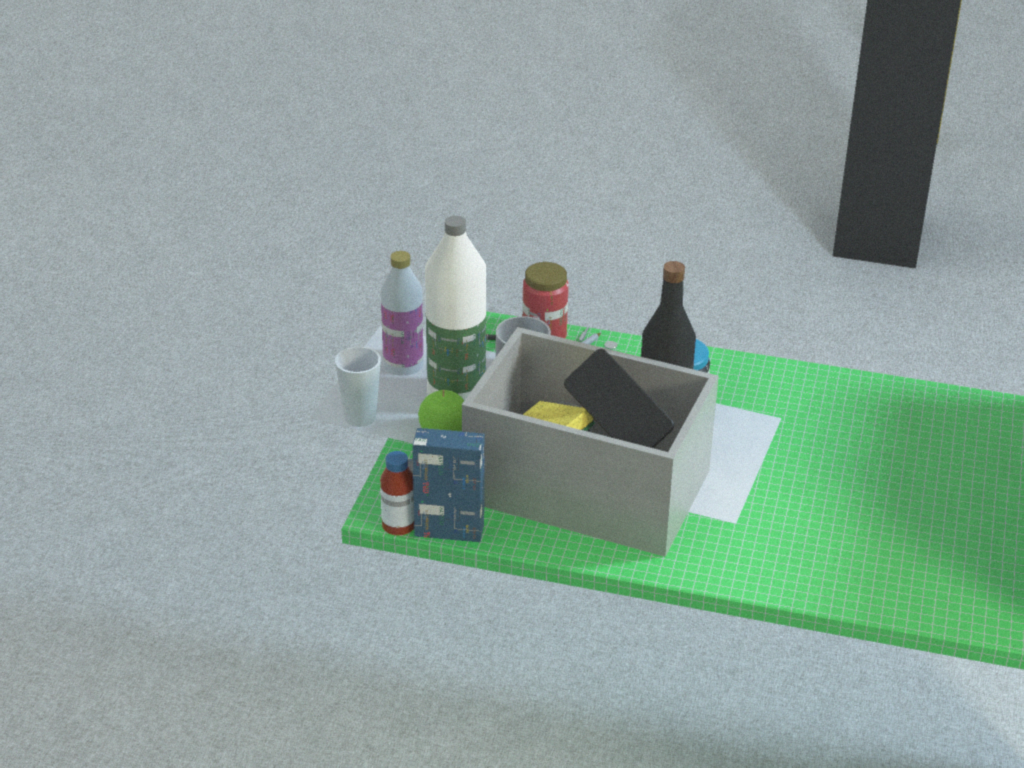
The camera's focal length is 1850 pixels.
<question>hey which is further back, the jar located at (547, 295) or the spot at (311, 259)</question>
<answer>spot at (311, 259)</answer>
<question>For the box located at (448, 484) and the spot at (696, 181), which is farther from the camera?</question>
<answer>spot at (696, 181)</answer>
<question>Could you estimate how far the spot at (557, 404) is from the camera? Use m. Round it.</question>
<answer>2.6</answer>
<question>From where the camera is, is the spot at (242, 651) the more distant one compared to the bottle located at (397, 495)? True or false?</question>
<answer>true</answer>
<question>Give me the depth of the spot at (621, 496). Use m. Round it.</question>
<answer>2.5</answer>
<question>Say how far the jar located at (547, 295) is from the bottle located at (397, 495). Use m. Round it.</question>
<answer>0.5</answer>
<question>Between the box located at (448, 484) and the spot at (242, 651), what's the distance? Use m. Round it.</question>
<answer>1.2</answer>
